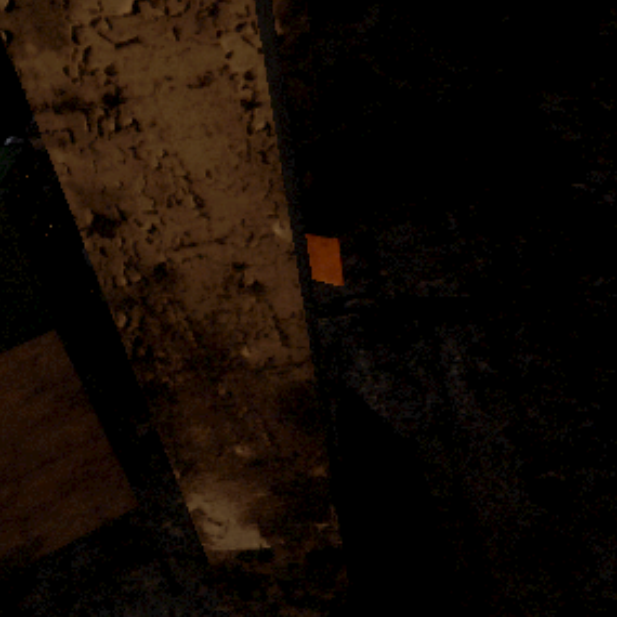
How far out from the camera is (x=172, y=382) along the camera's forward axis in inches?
83.6

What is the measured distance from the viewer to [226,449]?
234 cm

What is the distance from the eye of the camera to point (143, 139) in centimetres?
160

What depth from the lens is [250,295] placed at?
1912mm

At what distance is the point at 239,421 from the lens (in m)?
2.25

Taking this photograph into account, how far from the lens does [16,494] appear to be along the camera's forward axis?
11.0ft

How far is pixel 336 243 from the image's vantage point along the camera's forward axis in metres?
5.38

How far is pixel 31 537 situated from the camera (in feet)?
10.4

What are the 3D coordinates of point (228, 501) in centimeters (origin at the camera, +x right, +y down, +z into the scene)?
(-30, 70, 253)

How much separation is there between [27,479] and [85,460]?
30 cm

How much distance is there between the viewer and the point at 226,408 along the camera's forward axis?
86.8 inches

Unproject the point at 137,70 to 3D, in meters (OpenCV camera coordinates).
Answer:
(-0.38, -0.52, 1.50)

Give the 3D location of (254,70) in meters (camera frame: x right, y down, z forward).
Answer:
(-0.12, -0.52, 1.51)
